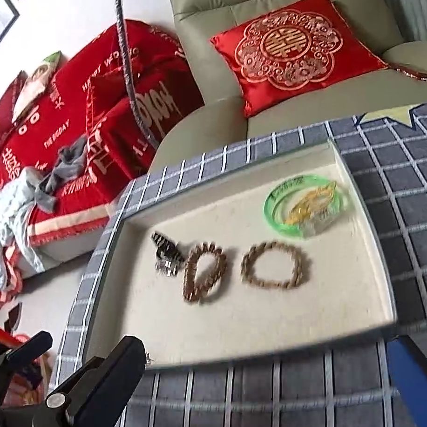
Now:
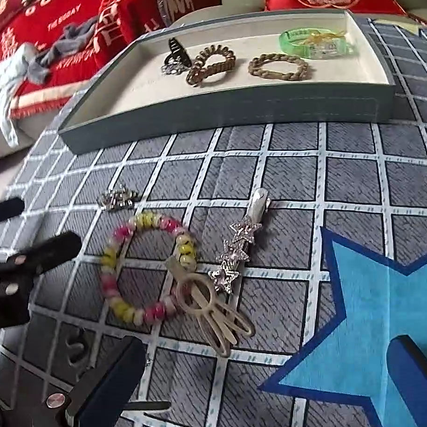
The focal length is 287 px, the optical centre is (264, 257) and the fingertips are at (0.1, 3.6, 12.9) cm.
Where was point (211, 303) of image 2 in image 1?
out of view
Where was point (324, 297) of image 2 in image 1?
out of view
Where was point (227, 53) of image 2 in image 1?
[216, 251]
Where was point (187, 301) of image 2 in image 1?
out of view
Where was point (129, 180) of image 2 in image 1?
[165, 426]
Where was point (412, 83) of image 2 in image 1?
[419, 242]
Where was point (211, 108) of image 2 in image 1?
[220, 362]
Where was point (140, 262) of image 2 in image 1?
out of view
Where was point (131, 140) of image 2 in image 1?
[153, 374]
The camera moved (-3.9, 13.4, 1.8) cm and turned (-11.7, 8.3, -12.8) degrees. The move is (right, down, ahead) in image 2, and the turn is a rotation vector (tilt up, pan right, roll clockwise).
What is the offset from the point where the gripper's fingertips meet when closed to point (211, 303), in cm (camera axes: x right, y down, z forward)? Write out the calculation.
Same point in image 1: out of view, so can't triangulate
Depth ≈ 13.6 cm
Right of the camera = (x - centre x) · depth / focal length = (211 - 264) · 13.6 / 287 = -2.5 cm
Down from the camera = (y - centre y) · depth / focal length = (303 - 257) · 13.6 / 287 = 2.2 cm
From the fingertips = (right, down, depth) - fingertips = (-2.5, 2.2, 13.6) - (0.1, 3.6, 12.9) = (-2.6, -1.4, 0.7) cm
Is that point where the fingertips would close? maybe
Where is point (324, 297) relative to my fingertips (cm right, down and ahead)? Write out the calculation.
Same point in image 1: out of view, so can't triangulate
Depth ≈ 13.7 cm
Right of the camera = (x - centre x) · depth / focal length = (324 - 264) · 13.7 / 287 = 2.9 cm
Down from the camera = (y - centre y) · depth / focal length = (297 - 257) · 13.7 / 287 = 1.9 cm
From the fingertips = (right, down, depth) - fingertips = (2.9, 1.9, 13.7) - (0.1, 3.6, 12.9) = (2.8, -1.7, 0.8) cm
Is that point where the fingertips would close? maybe
